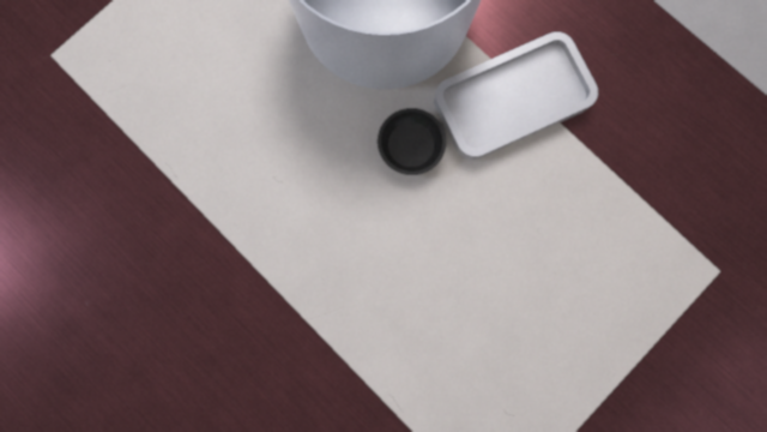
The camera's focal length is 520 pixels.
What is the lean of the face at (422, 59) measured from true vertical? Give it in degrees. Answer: 3 deg.
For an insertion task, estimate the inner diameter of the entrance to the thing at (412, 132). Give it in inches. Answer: 2 inches.
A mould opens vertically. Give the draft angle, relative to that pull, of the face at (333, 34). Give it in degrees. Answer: 1 deg.
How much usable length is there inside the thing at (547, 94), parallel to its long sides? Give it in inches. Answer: 5 inches.
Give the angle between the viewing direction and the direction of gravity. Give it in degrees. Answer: 8 deg.
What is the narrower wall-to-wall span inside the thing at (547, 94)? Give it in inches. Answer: 3 inches.
